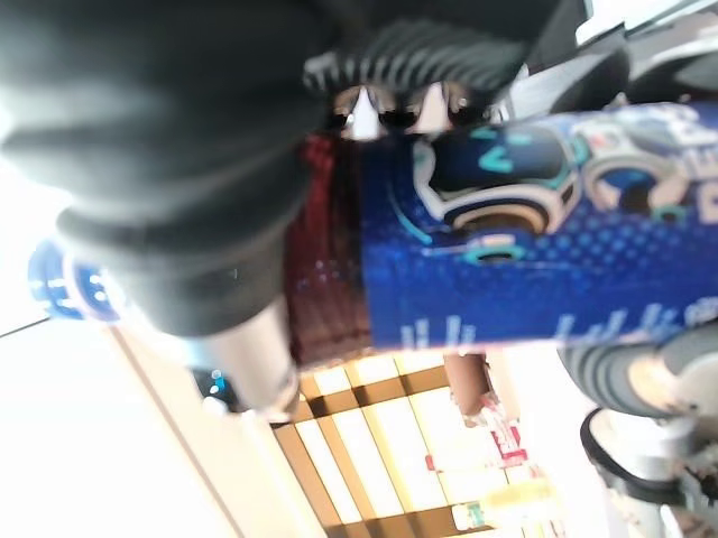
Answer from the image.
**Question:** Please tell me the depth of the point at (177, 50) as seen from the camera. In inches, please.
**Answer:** 1.5 inches

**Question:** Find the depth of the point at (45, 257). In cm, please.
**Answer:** 9.1 centimetres

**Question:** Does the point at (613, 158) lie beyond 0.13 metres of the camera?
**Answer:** No

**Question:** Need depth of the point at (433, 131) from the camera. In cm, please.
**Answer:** 8.3 centimetres

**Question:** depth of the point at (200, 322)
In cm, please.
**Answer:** 6.5 centimetres

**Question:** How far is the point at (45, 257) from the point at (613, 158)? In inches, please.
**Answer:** 5.3 inches

